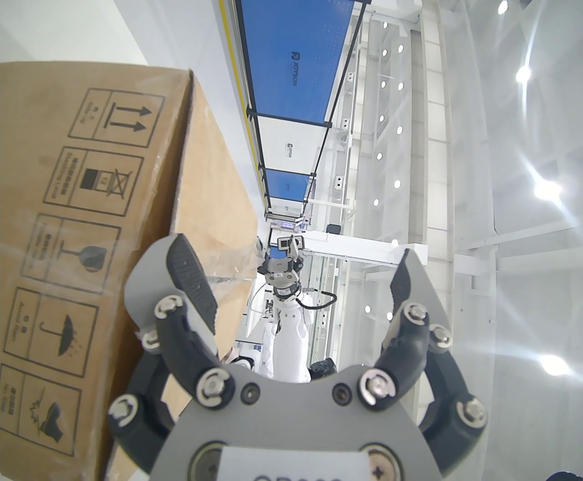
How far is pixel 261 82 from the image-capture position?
8.031ft

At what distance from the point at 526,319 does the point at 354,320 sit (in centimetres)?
446.7

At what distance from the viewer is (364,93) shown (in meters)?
7.01

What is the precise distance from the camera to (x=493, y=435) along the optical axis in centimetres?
338.0

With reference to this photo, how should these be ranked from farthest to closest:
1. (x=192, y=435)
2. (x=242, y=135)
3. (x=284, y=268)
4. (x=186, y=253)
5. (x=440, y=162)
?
(x=440, y=162), (x=242, y=135), (x=284, y=268), (x=186, y=253), (x=192, y=435)

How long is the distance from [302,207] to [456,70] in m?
5.12

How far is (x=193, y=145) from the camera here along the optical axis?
0.431 ft

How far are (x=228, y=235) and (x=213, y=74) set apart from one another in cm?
219.3

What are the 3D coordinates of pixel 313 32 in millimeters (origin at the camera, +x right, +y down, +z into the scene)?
(142, -1854, 1844)

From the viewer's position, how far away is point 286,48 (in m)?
2.02

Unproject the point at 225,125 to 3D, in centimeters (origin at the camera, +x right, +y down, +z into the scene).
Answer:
(-76.5, -122.6, 227.9)

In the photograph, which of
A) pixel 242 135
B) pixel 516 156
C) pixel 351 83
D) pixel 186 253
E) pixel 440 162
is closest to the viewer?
pixel 186 253

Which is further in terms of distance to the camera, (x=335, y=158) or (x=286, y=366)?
(x=335, y=158)

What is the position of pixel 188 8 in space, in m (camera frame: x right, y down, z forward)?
(-0.687, -1.464, 1.253)

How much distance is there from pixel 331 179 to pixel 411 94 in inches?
126.01

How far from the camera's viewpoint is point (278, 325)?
0.54 metres

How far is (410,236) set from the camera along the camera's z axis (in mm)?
5960

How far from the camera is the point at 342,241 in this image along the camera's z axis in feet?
18.73

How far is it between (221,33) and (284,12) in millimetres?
561

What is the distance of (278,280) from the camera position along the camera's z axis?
476mm

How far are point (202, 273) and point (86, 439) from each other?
0.288ft

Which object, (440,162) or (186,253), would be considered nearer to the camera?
(186,253)

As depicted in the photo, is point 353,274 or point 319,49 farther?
point 353,274
